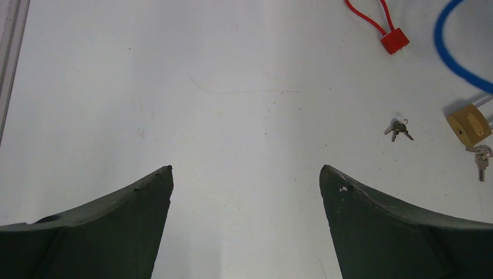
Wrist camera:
**To nudge the key at (481, 160) with the gripper, which way should the gripper head, right or left, from the camera's view?**
Right.

**Sliding the camera sideways to get the key at (481, 160) out of the shot quickest, which way should it move, left or right?**
Left.

**Splitting the image down the middle and listing items per half, on which half's list, left or right, does the brass padlock at (468, 122) appear?**
Right.

